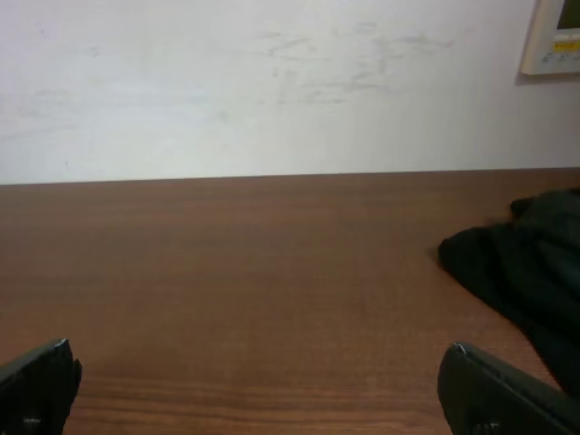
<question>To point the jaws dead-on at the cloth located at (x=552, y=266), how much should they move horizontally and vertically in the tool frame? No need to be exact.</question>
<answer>right by 11 inches, then down by 5 inches</answer>
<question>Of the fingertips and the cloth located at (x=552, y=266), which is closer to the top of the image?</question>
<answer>the cloth located at (x=552, y=266)</answer>
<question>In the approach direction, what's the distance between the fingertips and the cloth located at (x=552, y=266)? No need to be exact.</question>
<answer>9 inches</answer>
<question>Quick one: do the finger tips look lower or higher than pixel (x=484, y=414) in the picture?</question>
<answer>higher</answer>
